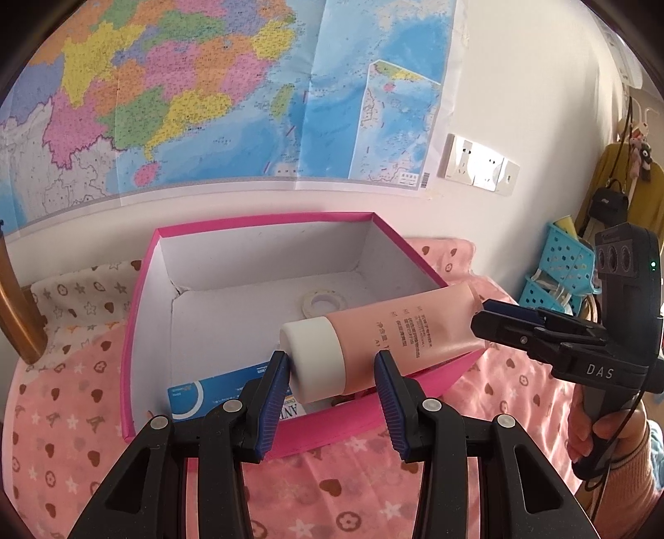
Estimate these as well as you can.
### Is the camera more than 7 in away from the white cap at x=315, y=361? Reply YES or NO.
NO

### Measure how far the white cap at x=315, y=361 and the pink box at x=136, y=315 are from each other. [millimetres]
159

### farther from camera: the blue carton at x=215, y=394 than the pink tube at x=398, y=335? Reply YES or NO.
YES

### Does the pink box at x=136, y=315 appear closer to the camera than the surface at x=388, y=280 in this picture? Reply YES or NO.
YES

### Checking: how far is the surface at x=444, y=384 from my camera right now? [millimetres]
222

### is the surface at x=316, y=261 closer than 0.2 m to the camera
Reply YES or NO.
NO

